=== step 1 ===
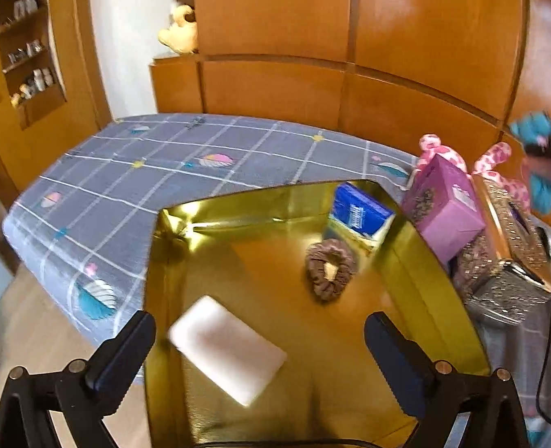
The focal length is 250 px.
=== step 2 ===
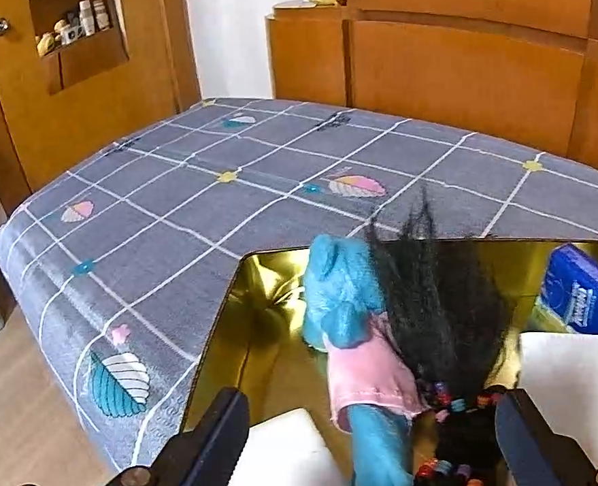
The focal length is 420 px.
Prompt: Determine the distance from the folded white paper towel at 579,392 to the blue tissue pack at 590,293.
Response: 7.1 centimetres

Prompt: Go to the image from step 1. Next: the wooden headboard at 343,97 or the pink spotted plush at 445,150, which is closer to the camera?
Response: the pink spotted plush

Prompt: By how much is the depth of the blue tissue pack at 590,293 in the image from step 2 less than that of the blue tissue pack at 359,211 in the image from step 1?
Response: 6.5 centimetres

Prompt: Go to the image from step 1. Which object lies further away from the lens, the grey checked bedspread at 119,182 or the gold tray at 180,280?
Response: the grey checked bedspread

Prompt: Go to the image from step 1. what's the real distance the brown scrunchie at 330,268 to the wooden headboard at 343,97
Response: 43.5 centimetres

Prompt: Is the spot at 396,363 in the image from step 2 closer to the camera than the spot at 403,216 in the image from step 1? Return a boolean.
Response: true

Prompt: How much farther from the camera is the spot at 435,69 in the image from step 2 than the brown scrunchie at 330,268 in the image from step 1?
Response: 31.9 centimetres

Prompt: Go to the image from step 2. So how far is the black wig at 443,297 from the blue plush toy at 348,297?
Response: 5.0 centimetres

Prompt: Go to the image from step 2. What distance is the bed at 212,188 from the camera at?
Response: 50.5 centimetres

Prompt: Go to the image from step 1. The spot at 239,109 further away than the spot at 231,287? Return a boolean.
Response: true

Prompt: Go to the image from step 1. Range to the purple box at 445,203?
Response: 21.8 centimetres

